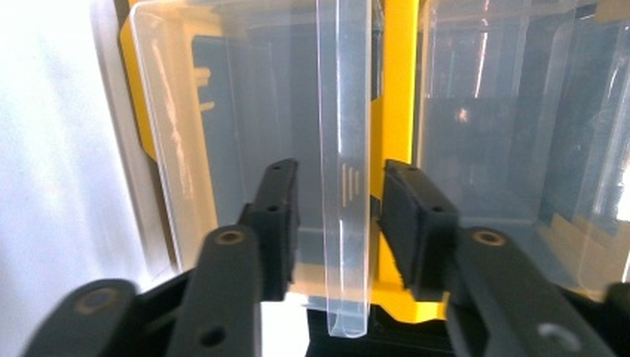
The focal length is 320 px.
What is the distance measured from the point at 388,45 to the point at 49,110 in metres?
0.120

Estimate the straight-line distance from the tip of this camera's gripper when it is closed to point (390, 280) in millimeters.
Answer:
53

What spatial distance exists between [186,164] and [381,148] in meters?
0.085

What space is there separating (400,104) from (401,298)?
7.5cm

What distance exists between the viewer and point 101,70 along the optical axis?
0.128m

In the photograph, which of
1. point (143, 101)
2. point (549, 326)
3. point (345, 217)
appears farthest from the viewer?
point (143, 101)

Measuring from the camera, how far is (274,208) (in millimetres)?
81

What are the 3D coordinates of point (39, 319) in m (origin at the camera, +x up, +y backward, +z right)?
(-0.048, -0.109, -0.093)

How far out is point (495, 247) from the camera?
67mm

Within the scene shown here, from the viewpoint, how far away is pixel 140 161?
0.489 feet

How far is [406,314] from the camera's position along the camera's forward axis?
0.131 metres

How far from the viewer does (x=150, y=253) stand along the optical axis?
15.7 cm

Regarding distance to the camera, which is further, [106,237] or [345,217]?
[106,237]

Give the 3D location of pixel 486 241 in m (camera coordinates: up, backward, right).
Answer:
(-0.014, -0.070, 0.038)

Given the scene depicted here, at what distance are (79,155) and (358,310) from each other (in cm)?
11.6

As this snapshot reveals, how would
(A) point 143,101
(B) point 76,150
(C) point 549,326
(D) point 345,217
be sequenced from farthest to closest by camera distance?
(A) point 143,101, (B) point 76,150, (D) point 345,217, (C) point 549,326

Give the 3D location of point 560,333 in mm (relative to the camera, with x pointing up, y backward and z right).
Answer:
(-23, -47, 36)

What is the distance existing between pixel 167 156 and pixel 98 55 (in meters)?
0.046

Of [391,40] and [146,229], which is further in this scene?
[146,229]

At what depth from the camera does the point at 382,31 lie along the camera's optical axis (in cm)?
11.7

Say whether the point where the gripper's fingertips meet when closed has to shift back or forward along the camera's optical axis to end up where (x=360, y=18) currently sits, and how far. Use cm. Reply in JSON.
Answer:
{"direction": "back", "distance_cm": 2.9}

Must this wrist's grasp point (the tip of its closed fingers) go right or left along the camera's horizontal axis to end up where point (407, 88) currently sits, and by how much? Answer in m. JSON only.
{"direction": "right", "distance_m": 0.026}

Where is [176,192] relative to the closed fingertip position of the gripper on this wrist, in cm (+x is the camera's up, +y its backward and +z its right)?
(0.0, -3.3, -7.1)

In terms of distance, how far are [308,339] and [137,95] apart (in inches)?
15.94

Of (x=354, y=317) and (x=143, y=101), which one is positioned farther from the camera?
(x=143, y=101)

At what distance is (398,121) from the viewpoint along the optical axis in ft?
0.403

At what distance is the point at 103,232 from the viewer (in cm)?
13.1
